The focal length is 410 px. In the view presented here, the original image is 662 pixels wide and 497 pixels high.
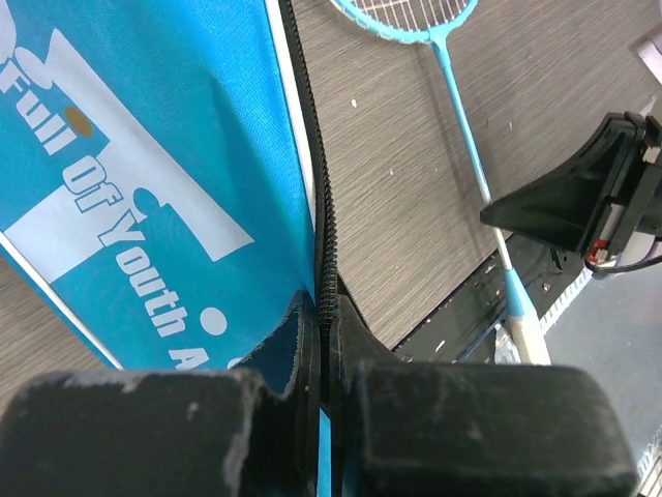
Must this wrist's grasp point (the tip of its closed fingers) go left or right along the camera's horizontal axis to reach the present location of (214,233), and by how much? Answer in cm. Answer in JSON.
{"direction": "left", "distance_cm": 3.8}

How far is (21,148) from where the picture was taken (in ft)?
0.498

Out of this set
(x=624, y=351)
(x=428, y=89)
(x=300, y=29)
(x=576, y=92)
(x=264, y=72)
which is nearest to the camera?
(x=264, y=72)

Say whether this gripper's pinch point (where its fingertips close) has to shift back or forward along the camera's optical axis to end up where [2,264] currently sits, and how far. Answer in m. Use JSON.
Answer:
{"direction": "forward", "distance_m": 0.058}

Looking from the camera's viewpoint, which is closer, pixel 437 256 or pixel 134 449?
pixel 134 449

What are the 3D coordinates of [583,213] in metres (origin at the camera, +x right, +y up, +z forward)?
(0.190, 0.028, 0.304)

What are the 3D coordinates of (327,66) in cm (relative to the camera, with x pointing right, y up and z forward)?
(-0.3, 13.3, 29.3)

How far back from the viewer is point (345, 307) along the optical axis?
0.124m

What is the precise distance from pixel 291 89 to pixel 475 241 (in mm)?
319

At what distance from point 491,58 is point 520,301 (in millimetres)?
230

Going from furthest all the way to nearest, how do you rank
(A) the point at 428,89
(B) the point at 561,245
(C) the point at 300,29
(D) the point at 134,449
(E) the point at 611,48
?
(E) the point at 611,48 > (A) the point at 428,89 > (B) the point at 561,245 > (C) the point at 300,29 > (D) the point at 134,449

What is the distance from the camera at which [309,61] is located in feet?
0.936

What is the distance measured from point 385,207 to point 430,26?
6.22 inches

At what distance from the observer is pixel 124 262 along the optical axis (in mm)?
162

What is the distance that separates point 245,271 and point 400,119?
234 mm

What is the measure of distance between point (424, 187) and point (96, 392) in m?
0.338

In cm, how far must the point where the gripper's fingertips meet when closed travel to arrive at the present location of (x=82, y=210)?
10.0

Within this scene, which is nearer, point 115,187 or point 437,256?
point 115,187

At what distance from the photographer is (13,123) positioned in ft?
0.488

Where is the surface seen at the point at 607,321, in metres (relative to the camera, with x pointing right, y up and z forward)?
(0.361, -0.092, 0.526)

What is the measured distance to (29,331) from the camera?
215mm

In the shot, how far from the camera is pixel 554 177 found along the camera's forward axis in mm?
309

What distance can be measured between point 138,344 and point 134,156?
0.274 ft

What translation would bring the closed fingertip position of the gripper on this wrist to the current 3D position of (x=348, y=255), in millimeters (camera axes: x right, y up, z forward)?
(16, 15, 165)

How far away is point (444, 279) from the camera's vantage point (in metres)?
0.370

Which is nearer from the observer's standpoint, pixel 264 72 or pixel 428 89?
pixel 264 72

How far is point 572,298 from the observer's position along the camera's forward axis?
0.479 metres
